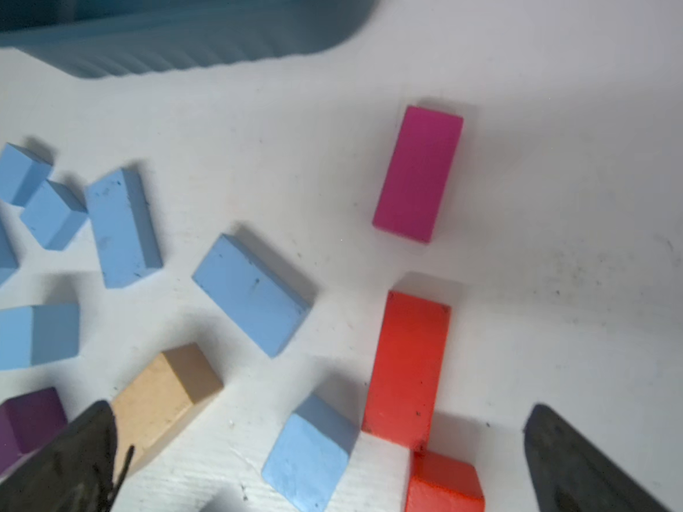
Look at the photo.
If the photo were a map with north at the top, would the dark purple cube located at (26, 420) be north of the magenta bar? no
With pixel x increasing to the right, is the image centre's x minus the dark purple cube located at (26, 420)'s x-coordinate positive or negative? positive
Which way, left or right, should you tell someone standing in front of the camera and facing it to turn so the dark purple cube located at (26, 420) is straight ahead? right
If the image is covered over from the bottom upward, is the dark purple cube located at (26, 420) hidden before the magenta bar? yes
